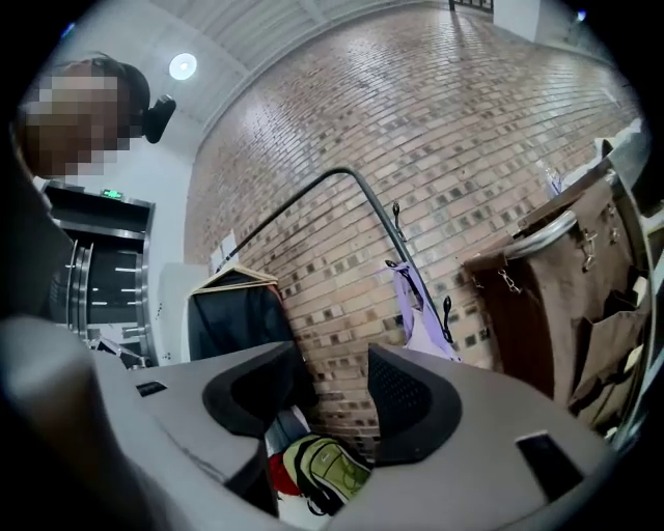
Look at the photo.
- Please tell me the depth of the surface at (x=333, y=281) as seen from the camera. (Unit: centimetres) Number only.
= 74.3
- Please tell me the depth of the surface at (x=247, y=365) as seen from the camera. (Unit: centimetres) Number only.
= 6.8
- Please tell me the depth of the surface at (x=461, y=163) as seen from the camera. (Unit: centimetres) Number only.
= 50.3
